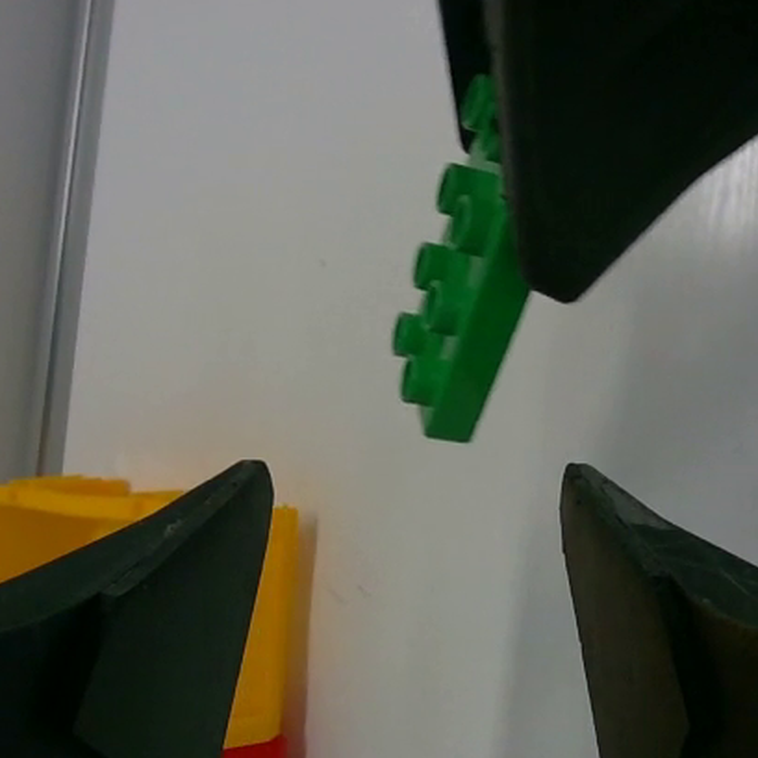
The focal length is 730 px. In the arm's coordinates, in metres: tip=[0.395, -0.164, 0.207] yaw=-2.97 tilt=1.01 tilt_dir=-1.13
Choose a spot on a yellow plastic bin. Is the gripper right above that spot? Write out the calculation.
Yellow plastic bin: pixel (78, 506)
Spot straight below the gripper: (605, 460)
Gap right in the picture ≈ -0.248 m
Gap up in the picture ≈ -0.022 m
Picture right, in the arm's axes = (cos(yaw), sin(yaw)) = (cos(-2.97), sin(-2.97)) = (-0.985, -0.171)
Picture up, in the arm's axes = (-sin(yaw), cos(yaw)) = (0.171, -0.985)
Move = gap right × picture right + gap up × picture up = -0.248 × (-0.985, -0.171) + (-0.022) × (0.171, -0.985) = (0.241, 0.064) m
Goal = tip + move = (0.395, -0.164) + (0.241, 0.064) = (0.636, -0.100) m
Distance to move = √(0.241² + 0.064²) = 0.249 m
Lined up (within 0.02 m)? 0.249 ≥ 0.02, so no
